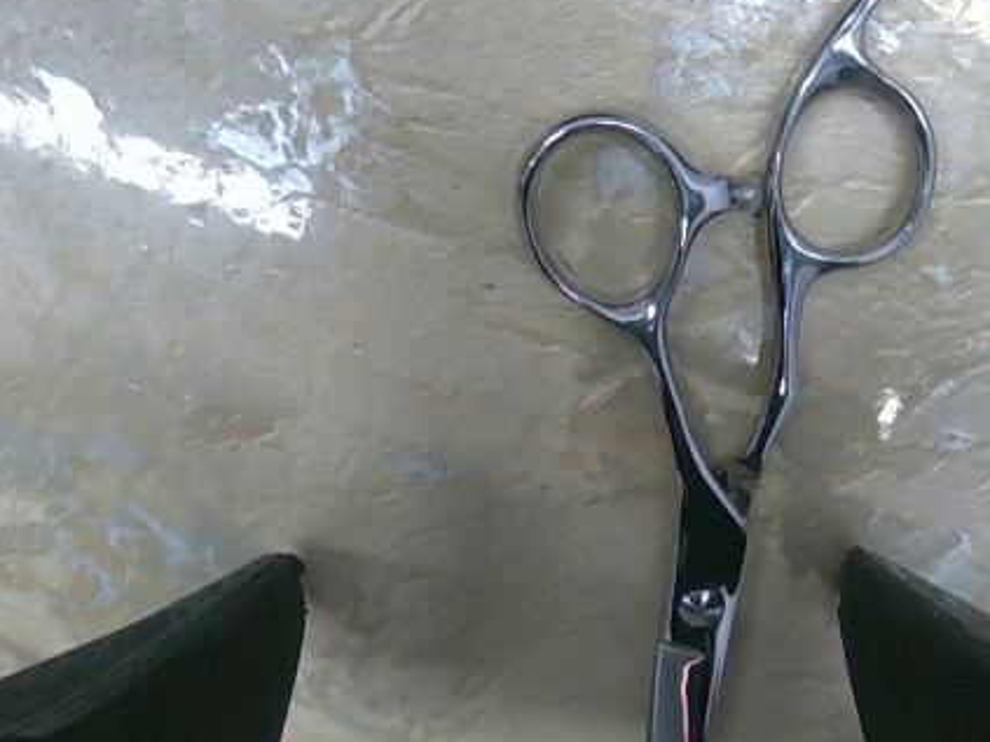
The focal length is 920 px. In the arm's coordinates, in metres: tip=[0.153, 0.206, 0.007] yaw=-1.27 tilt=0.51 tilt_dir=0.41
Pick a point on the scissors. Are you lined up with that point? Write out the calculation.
Scissors: at (712, 492)
Where the gripper would land: (570, 568)
Offset right in the image ≈ 0.022 m
Offset up in the image ≈ 0.015 m
Image right, in the arm's axes = (cos(yaw), sin(yaw)) = (cos(-1.27), sin(-1.27)) = (0.296, -0.955)
Image up, in the arm's axes = (-sin(yaw), cos(yaw)) = (0.955, 0.296)
Move = offset right * image right + offset up * image up = 0.022 * (0.296, -0.955) + 0.015 * (0.955, 0.296) = (0.021, -0.017) m
New position = tip + move = (0.153, 0.206) + (0.021, -0.017) = (0.174, 0.189) m
Distance to move = sqrt(0.021^2 + (-0.017)^2) = 0.027 m
Lined up (within 0.02 m)? 0.027 >= 0.02, so no
